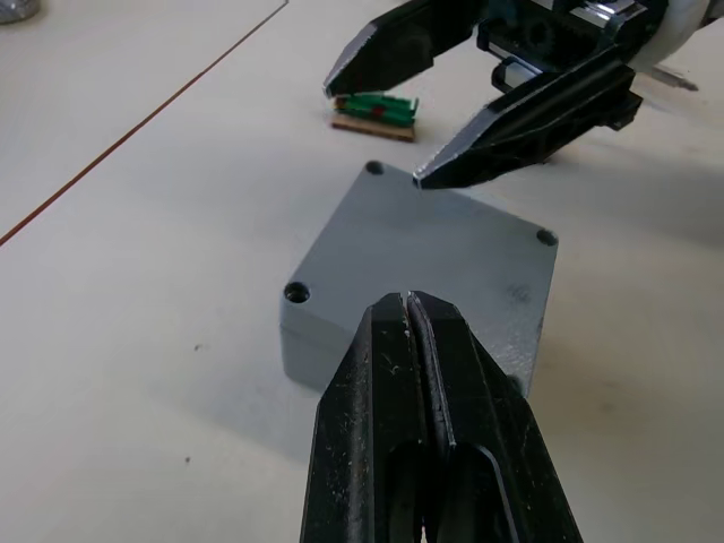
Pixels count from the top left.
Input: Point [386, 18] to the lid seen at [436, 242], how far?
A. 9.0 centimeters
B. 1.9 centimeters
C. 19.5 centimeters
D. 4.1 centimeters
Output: A
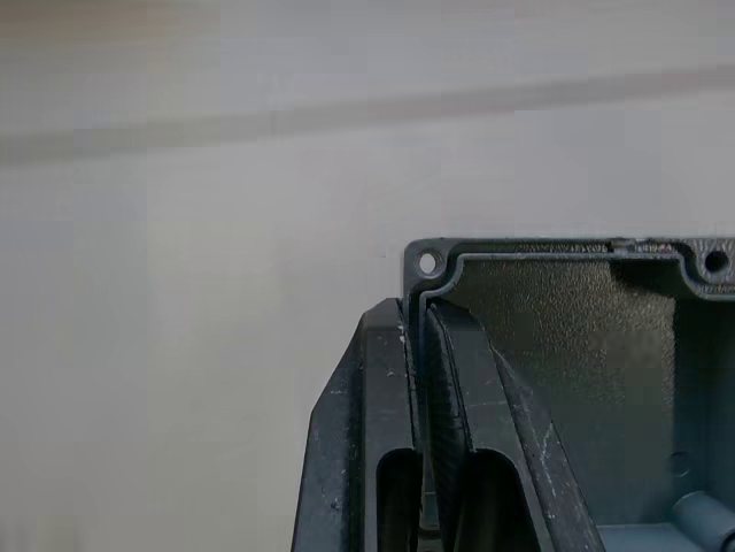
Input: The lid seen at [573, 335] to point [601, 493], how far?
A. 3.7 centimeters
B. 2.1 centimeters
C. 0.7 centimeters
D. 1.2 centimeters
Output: A
